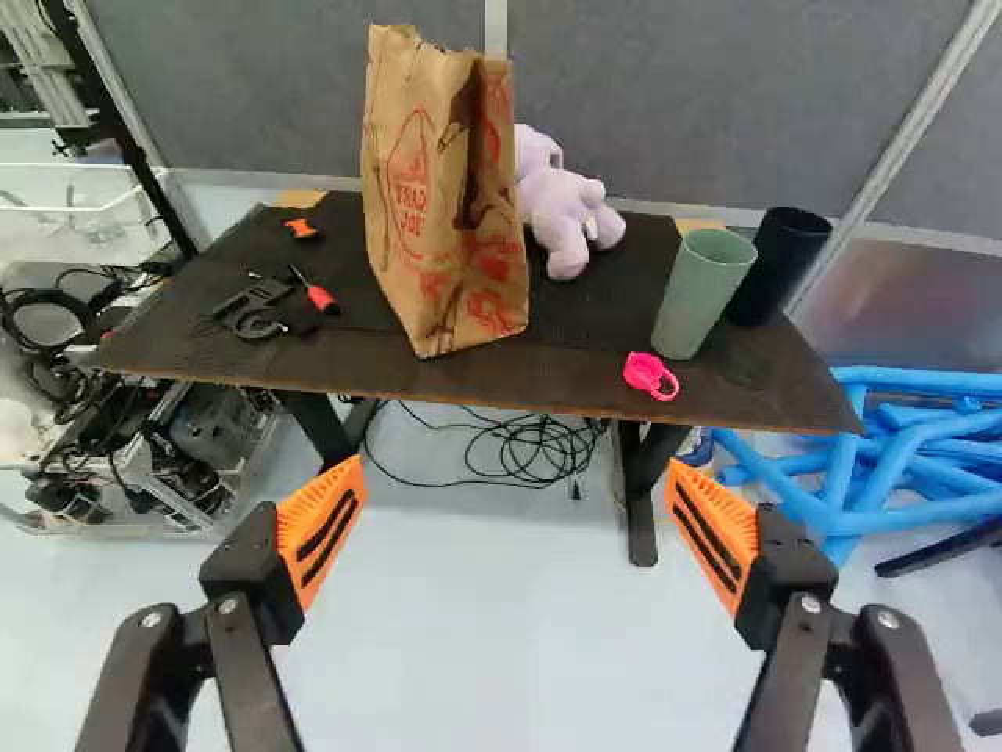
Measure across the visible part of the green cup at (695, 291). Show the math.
Actual span ~ 8.0 cm
Edge pixels: (670, 275), (723, 308)
Apparent span = sqrt((723 - 670)**2 + (308 - 275)**2) = 62 px
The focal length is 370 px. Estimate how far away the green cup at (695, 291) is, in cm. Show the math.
Distance = focal length * actual span / apparent span = 370 * 8.0 / 62 = 47.7 cm
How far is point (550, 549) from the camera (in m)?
1.006
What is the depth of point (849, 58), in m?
0.660
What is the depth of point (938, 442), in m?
1.086
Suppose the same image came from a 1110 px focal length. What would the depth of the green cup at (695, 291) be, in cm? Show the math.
Distance = focal length * actual span / apparent span = 1110 * 8.0 / 62 = 143.2 cm
